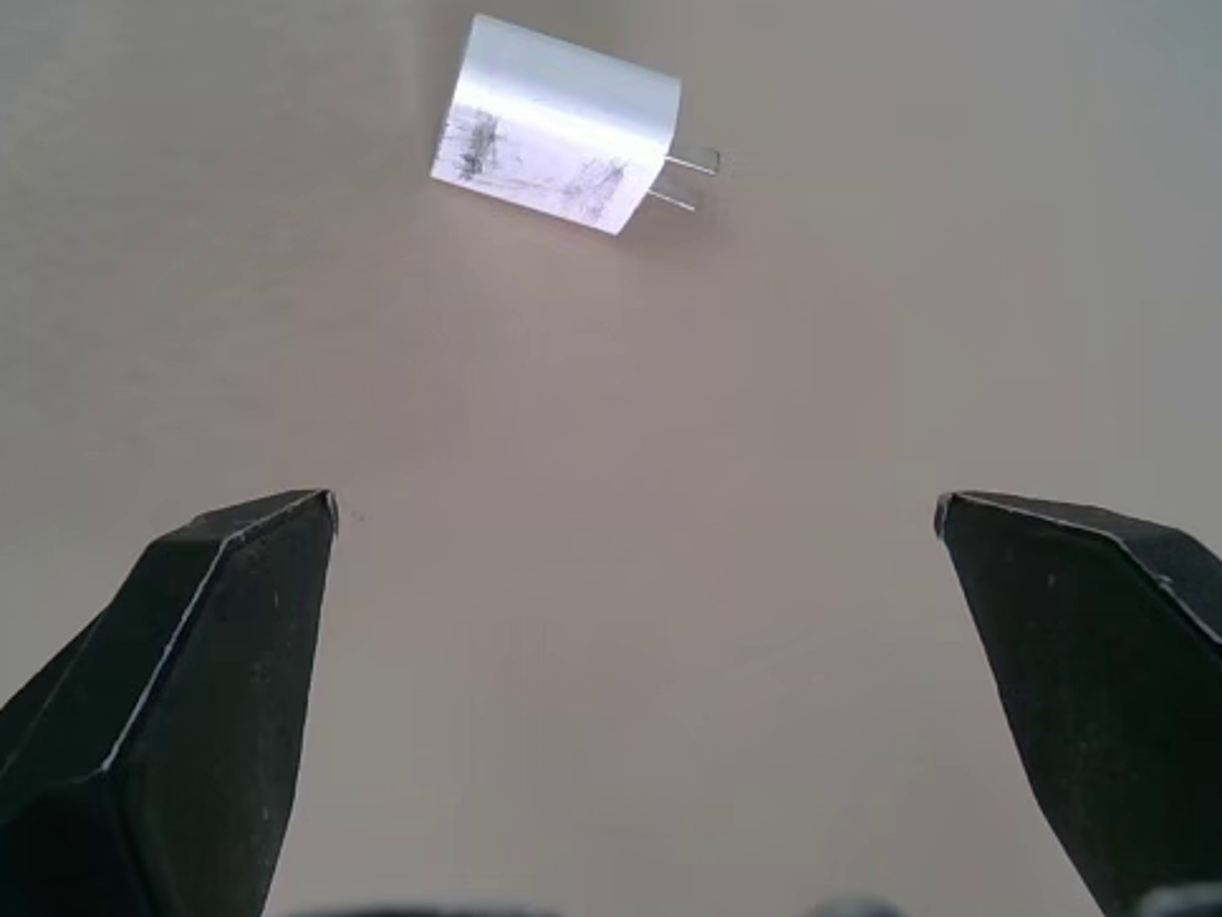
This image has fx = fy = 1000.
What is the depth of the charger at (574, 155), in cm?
23.3
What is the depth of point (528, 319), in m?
0.236
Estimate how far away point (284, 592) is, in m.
0.088
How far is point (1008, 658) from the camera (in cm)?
9.1
